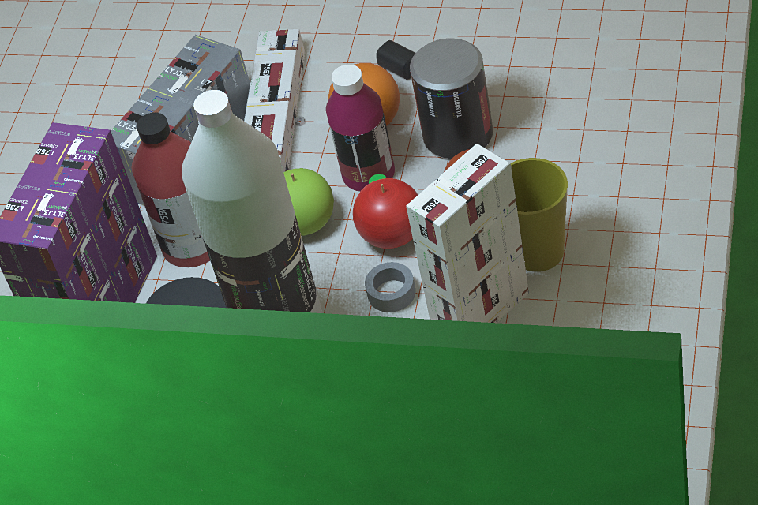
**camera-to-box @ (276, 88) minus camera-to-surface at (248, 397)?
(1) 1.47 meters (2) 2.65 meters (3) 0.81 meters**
(3)

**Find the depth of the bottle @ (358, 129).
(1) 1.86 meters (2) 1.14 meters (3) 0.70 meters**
(1)

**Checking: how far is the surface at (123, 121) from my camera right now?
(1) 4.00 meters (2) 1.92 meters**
(2)

